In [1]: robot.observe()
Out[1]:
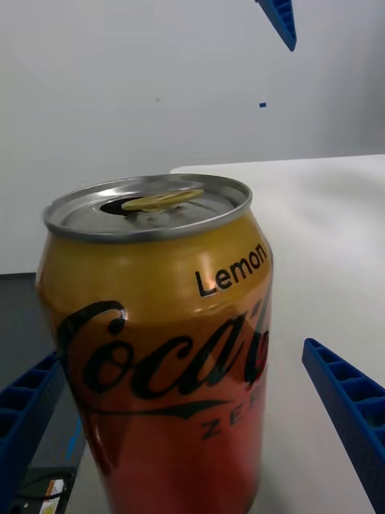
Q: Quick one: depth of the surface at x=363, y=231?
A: Approximately 372 millimeters.
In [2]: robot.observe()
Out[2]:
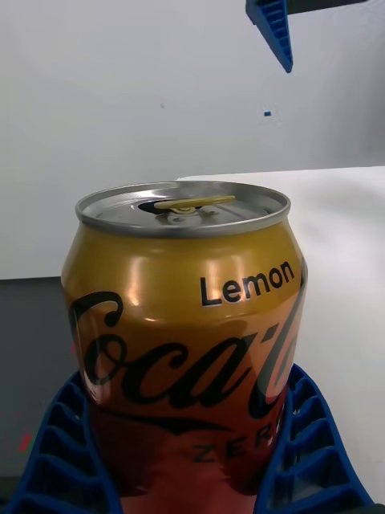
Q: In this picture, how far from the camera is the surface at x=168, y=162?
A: Approximately 1627 millimeters.
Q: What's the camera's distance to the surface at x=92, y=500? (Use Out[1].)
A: Approximately 128 millimeters.
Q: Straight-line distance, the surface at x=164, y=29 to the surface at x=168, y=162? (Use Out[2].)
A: Approximately 565 millimeters.
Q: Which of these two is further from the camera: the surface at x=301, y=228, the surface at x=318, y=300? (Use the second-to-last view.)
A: The surface at x=301, y=228.
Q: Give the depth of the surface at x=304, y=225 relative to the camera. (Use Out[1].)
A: Approximately 393 millimeters.
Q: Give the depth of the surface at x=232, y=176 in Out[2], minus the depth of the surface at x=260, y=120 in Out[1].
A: -742 millimeters.
